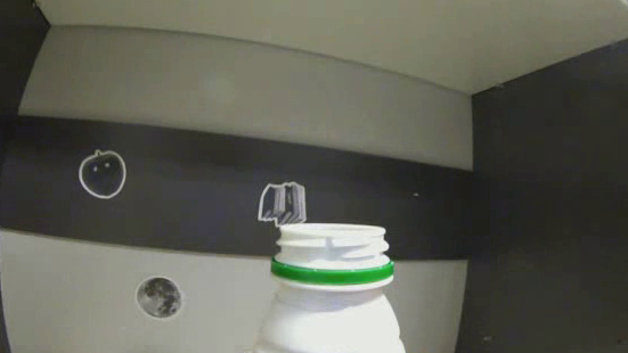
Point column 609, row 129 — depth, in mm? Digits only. 233
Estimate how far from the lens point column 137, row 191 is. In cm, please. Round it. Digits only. 29
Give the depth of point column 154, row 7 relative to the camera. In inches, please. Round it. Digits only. 11
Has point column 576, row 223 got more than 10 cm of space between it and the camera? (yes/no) Yes.
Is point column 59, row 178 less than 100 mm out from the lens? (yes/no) No.
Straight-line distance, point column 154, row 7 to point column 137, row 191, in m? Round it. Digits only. 0.19
